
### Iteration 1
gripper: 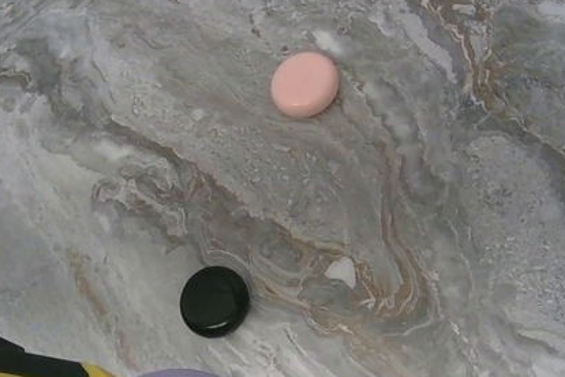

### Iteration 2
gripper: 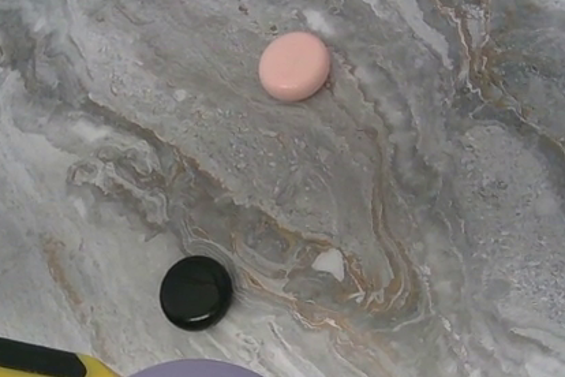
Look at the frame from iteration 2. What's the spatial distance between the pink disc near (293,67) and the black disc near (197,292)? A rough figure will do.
around 16 cm
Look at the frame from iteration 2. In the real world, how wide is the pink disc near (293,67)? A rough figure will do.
around 5 cm
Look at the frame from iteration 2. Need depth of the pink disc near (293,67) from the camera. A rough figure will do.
around 36 cm
